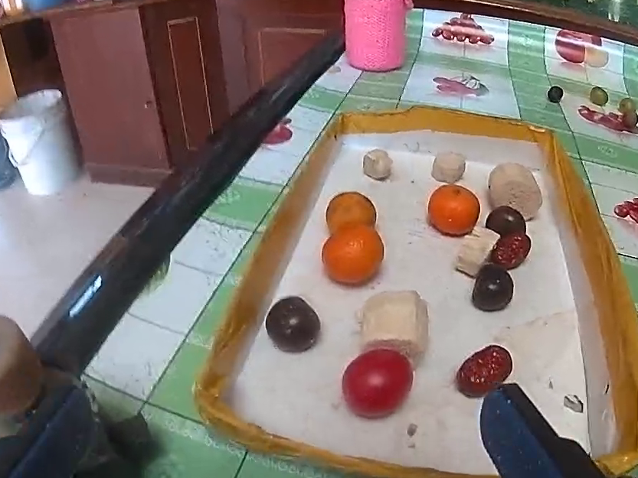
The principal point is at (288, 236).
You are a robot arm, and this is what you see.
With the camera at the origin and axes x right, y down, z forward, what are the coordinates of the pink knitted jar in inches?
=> (4.3, -10.8, 20.2)
